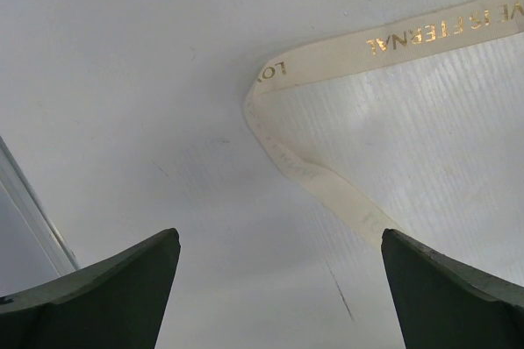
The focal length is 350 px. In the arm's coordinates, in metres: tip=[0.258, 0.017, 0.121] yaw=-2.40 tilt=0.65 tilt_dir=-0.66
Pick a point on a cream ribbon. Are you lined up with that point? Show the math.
Cream ribbon: pixel (521, 10)
Going straight down, the gripper lands at: (299, 185)
Error right in the picture ≈ 0.133 m
Error up in the picture ≈ 0.113 m
Picture right, in the arm's axes = (cos(yaw), sin(yaw)) = (cos(-2.40), sin(-2.40)) = (-0.737, -0.675)
Picture up, in the arm's axes = (-sin(yaw), cos(yaw)) = (0.675, -0.737)
Move = error right × picture right + error up × picture up = 0.133 × (-0.737, -0.675) + 0.113 × (0.675, -0.737) = (-0.022, -0.173) m
New position = tip + move = (0.258, 0.017) + (-0.022, -0.173) = (0.236, -0.156) m
Length of the move = √((-0.022)² + (-0.173)²) = 0.174 m
Lined up (within 0.02 m)? 0.174 ≥ 0.02, so no
